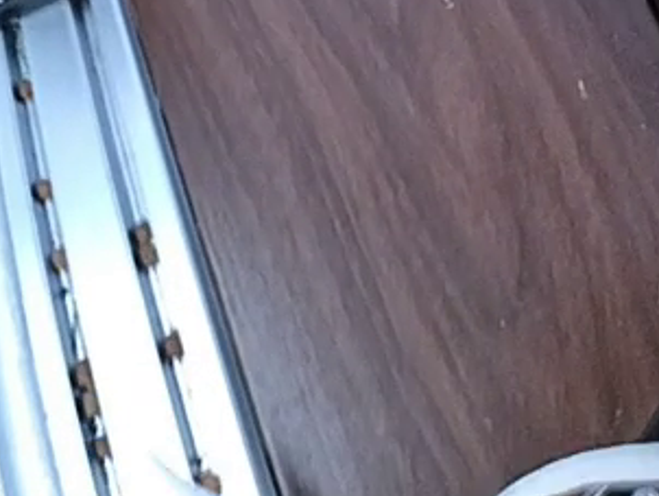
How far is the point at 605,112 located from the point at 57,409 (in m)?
0.197

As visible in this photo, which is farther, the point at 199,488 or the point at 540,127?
the point at 540,127

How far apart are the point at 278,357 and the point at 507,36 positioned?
0.132 m

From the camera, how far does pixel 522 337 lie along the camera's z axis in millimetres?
208

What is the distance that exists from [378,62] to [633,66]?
0.088m

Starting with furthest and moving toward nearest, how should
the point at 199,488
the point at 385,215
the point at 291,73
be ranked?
1. the point at 291,73
2. the point at 385,215
3. the point at 199,488

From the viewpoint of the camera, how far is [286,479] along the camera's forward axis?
201mm

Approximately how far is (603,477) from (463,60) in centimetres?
13.8

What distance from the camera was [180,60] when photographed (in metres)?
0.253

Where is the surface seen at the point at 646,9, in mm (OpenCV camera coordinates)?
(115, -84, 240)

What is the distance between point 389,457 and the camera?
20.0 centimetres

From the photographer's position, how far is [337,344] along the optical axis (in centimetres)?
21.3

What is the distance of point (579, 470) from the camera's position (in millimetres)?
186

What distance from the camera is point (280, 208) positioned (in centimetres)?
23.0

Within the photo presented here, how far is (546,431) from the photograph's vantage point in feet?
0.649

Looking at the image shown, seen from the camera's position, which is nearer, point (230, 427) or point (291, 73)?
point (230, 427)

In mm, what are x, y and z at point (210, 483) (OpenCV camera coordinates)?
(-33, 67, 202)

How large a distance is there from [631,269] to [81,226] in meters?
0.174

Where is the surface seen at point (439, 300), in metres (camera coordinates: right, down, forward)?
(0.032, 0.015, 0.214)

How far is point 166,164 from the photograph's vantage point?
0.783 feet

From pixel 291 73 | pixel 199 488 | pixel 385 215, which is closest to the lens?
pixel 199 488

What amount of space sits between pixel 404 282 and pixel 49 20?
17.1 cm

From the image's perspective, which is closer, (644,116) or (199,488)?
(199,488)
